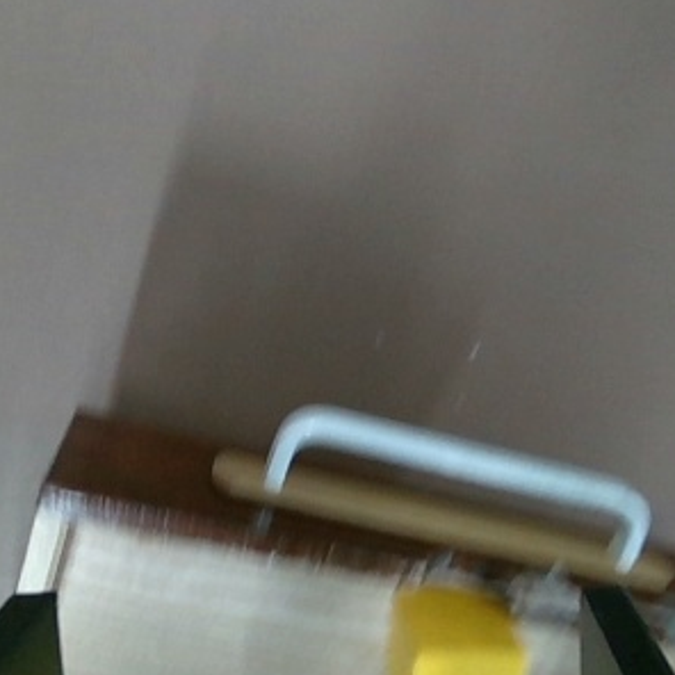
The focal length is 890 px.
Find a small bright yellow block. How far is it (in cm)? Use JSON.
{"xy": [454, 651], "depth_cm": 36.2}
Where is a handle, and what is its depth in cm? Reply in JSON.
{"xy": [418, 450], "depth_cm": 35.1}
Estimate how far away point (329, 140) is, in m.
0.451
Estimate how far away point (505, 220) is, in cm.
47.7
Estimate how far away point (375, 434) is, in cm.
34.9
